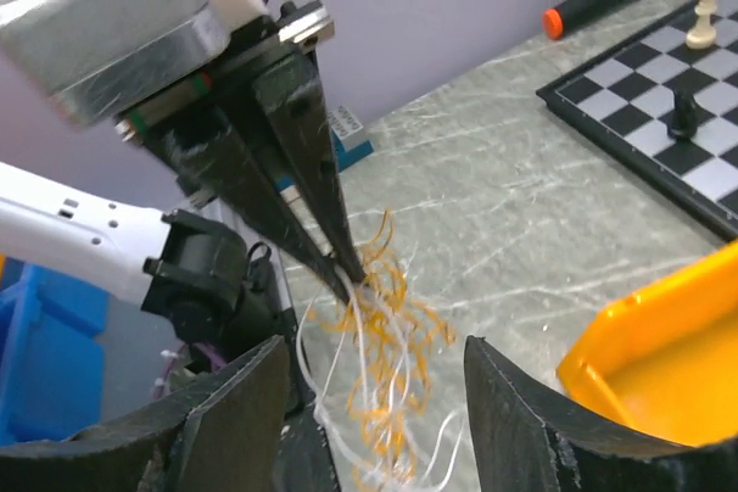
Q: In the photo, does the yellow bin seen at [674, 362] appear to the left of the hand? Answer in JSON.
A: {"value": false}
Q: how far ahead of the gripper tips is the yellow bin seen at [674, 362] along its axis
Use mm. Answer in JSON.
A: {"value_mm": 100}
